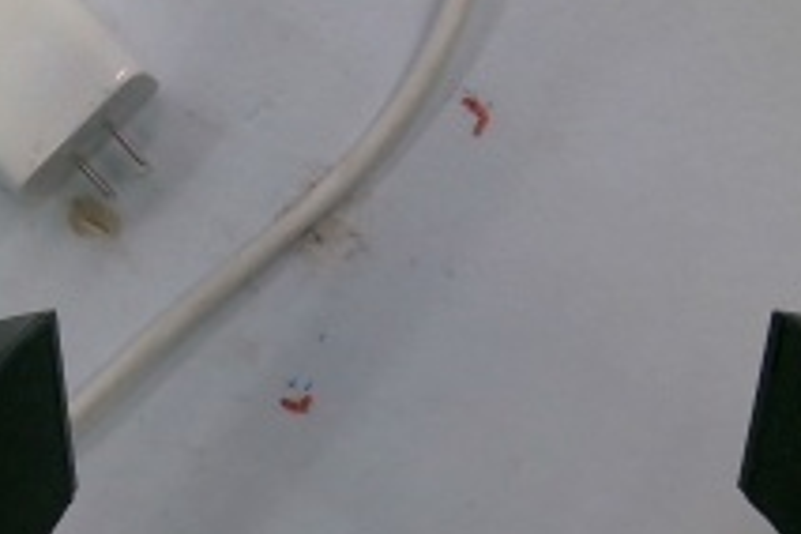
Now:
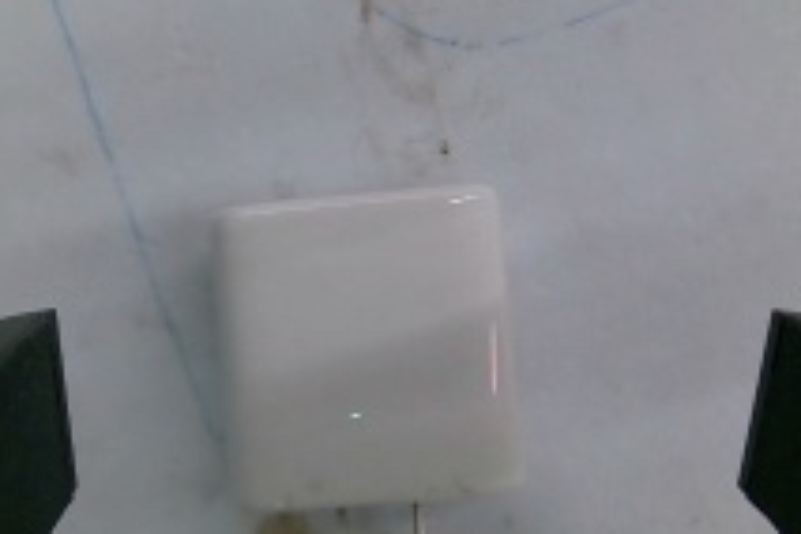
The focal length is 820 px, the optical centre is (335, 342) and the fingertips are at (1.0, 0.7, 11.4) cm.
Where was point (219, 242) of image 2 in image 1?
out of view
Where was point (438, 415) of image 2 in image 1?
[70, 67]
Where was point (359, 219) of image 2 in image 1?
out of view
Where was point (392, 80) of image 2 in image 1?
out of view
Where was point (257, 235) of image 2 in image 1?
out of view
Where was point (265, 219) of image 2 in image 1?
out of view
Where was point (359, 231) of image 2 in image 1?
out of view
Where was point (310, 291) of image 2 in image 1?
out of view
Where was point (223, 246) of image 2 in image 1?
out of view
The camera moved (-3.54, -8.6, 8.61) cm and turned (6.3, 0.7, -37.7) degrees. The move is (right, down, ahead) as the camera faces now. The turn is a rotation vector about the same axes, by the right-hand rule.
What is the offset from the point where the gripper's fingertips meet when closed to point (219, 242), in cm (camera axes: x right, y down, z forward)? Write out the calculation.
In image 1: out of view, so can't triangulate
Depth ≈ 13.1 cm
Right of the camera = (x − centre x) × depth / focal length = (219 − 335) × 13.1 / 820 = -1.9 cm
Down from the camera = (y − centre y) × depth / focal length = (242 − 342) × 13.1 / 820 = -1.6 cm
Offset = (right, down, depth) − fingertips = (-1.9, -1.6, 13.1) − (1.0, 0.7, 11.4) = (-2.9, -2.3, 1.7) cm
Between the fingers? no
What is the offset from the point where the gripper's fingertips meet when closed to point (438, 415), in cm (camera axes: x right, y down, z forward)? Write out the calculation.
In image 1: (70, 67)
Lens distortion: small
With the camera's turn undone = (70, 67) rotated by (-6.3, -0.7, 37.7) degrees = (258, 55)
Parallax in y = 55 − 415 = -360 px
Pixels from centre = 55 − 342 = -287 px
Depth = (focal length × move down − pixels from centre × move ahead) / parallax = (820 × (-8.6) − (-287) × 8.61) / (-360) = (-7052 − (-2471.07)) / (-360) = -4580.93 / (-360) = 12.7 cm
Right of the camera = (x − centre x) × depth / focal length = (438 − 335) × 12.7 / 820 = 1.6 cm
Down from the camera = (y − centre y) × depth / focal length = (415 − 342) × 12.7 / 820 = 1.1 cm
Offset = (right, down, depth) − fingertips = (1.6, 1.1, 12.7) − (1.0, 0.7, 11.4) = (0.6, 0.4, 1.3) cm
Between the fingers? maybe
